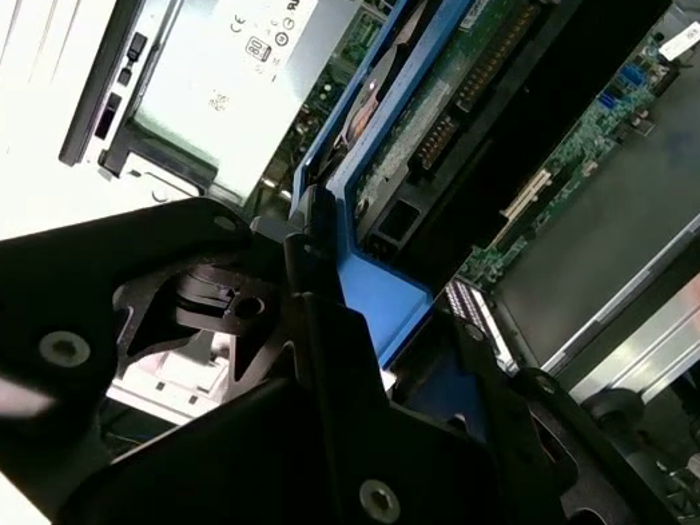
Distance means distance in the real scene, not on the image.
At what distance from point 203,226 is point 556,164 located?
0.419m

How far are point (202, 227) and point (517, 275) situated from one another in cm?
42.6

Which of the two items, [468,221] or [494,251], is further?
[494,251]

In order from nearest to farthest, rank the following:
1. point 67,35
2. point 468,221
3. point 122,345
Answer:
point 122,345, point 468,221, point 67,35

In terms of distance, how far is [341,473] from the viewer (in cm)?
6.6

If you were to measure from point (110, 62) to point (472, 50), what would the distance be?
0.207 m

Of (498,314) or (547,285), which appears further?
(498,314)

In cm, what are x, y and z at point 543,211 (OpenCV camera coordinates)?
(17.3, -4.5, 48.3)

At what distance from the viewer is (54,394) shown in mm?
62

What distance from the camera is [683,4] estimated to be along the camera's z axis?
0.399 metres

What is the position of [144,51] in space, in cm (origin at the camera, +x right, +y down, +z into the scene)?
(-10.3, -10.6, 26.2)

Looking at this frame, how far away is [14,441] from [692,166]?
407 mm

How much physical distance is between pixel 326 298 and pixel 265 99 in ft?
0.689

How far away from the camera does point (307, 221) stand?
147 millimetres

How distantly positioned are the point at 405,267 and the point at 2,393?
9.5 cm

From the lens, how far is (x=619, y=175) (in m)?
0.432

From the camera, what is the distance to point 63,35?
408 millimetres

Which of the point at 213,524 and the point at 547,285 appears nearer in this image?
the point at 213,524

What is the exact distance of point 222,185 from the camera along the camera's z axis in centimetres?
30.8

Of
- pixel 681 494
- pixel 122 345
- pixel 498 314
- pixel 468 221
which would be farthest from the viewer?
pixel 681 494

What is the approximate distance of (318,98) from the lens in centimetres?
42.3

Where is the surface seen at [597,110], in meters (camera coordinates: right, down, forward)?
(0.202, -0.124, 0.443)

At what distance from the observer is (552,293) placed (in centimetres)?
41.9
